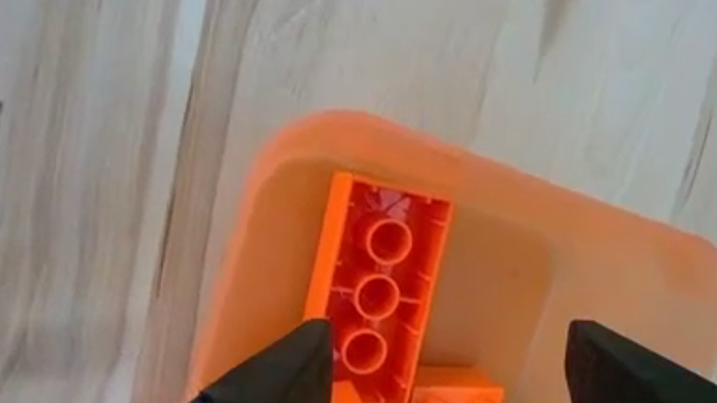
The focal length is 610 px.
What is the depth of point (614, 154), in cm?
22.4
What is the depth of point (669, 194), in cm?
23.5
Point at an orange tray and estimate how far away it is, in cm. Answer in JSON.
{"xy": [556, 259], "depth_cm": 22.2}
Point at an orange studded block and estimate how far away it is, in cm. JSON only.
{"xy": [386, 223], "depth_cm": 16.9}
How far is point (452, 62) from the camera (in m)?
0.20
